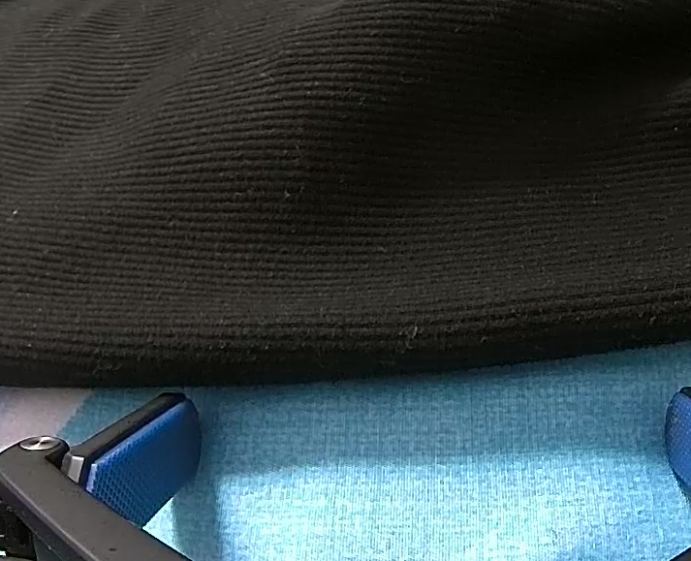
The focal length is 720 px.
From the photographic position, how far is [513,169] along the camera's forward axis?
16.1cm

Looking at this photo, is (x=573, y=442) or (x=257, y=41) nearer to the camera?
(x=573, y=442)

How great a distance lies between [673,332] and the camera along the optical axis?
13.9cm

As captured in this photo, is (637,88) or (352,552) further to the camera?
(637,88)

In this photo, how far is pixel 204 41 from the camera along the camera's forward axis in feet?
0.649

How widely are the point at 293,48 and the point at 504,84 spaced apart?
0.052m

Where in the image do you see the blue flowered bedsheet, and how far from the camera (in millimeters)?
(436, 502), 138 millimeters

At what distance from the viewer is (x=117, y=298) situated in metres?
0.159

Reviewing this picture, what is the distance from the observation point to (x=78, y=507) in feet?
0.289

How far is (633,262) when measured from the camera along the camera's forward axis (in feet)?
0.473

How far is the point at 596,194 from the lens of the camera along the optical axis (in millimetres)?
156

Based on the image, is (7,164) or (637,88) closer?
(637,88)

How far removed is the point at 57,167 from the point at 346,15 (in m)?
0.088

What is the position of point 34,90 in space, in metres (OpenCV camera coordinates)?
(-0.099, -0.057, 0.208)

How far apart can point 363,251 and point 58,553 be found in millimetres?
95

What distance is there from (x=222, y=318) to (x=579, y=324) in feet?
0.241

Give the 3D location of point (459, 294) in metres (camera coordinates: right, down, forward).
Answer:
(0.023, 0.003, 0.146)

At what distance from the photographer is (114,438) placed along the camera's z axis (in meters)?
0.114
